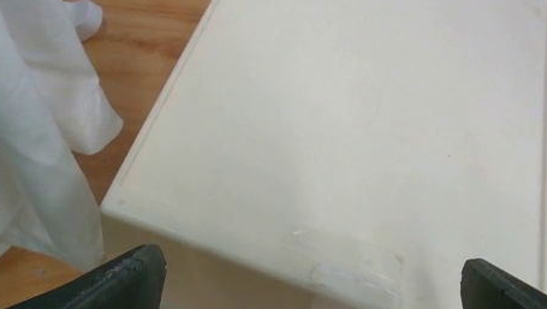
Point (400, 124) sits 8.3 inches from the camera.
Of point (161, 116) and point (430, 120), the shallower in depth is point (161, 116).
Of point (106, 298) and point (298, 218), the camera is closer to point (106, 298).
